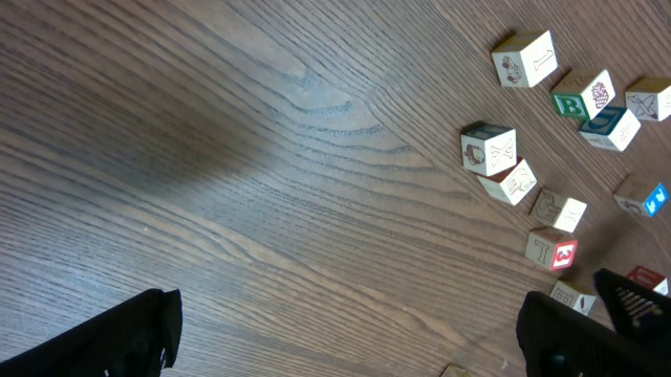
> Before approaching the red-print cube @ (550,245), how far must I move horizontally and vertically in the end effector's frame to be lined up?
Right: 8.3 inches and down: 4.9 inches
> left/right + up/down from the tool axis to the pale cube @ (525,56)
Right: 5.5 inches and up: 2.0 inches
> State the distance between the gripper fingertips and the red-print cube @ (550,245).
Approx. 12.6 inches
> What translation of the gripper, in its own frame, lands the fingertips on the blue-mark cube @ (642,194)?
Right: 13.0 inches, down: 3.7 inches and forward: 10.0 inches
